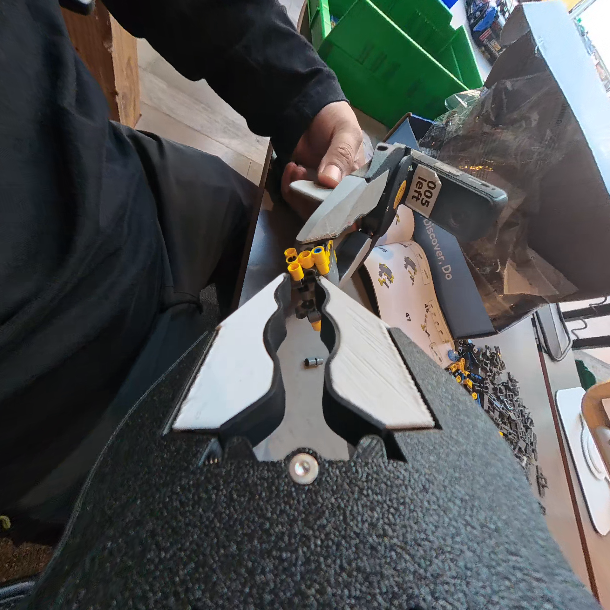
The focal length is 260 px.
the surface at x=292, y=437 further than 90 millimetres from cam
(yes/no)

Yes.

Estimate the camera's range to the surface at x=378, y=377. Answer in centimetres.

7.7

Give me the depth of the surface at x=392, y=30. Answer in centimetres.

30.7

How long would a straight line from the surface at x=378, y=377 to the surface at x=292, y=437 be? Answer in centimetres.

16.7

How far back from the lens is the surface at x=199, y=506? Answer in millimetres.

46

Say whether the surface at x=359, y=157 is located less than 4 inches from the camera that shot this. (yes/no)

No.

